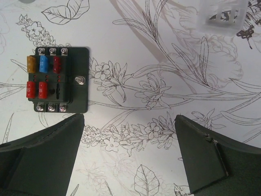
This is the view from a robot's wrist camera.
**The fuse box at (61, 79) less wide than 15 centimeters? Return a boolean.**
True

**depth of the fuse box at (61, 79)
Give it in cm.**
About 19.2 centimeters.

